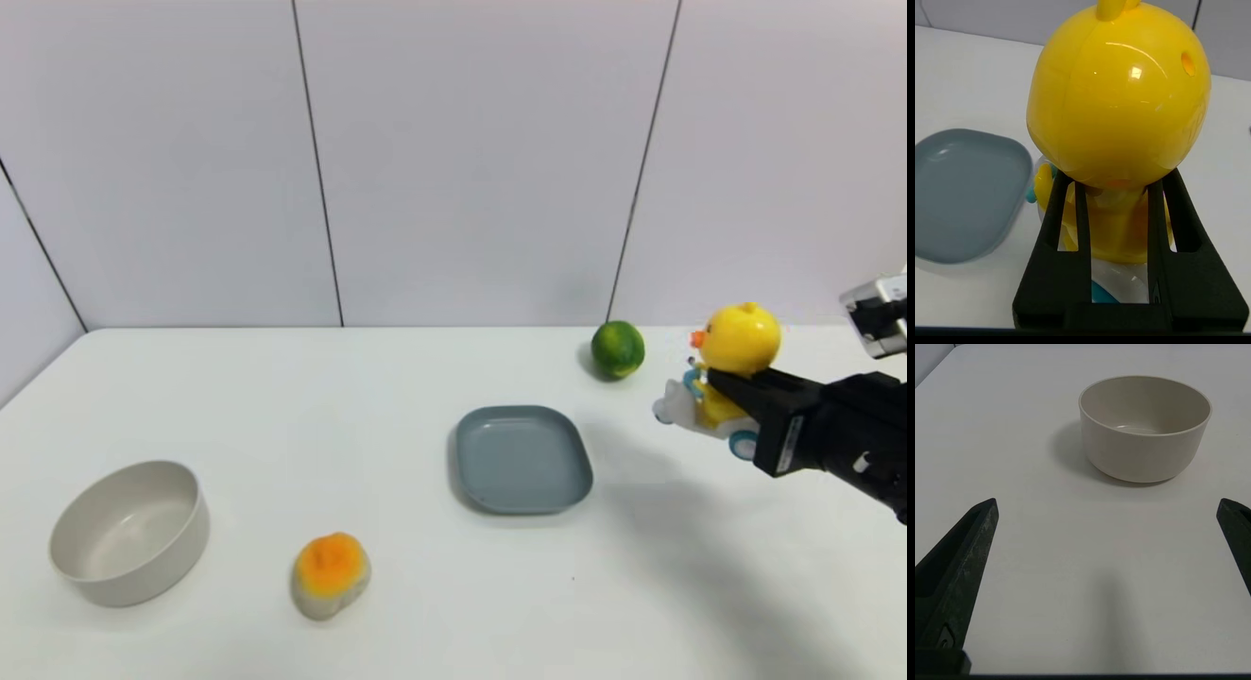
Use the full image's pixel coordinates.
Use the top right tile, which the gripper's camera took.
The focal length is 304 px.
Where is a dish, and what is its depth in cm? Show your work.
Pixel: (948, 195)
Edge pixels: (926, 259), (972, 130)
Size in the image = sqrt((972 - 926)^2 + (259 - 130)^2) = 137 px
Actual size: about 13.7 cm
Depth = focal length * actual size / size in the image = 304 * 13.7 / 137 = 30.4 cm
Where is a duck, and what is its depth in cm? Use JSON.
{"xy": [1118, 93], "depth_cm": 7.7}
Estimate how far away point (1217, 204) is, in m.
0.285
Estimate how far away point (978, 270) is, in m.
0.255
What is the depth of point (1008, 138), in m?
0.315
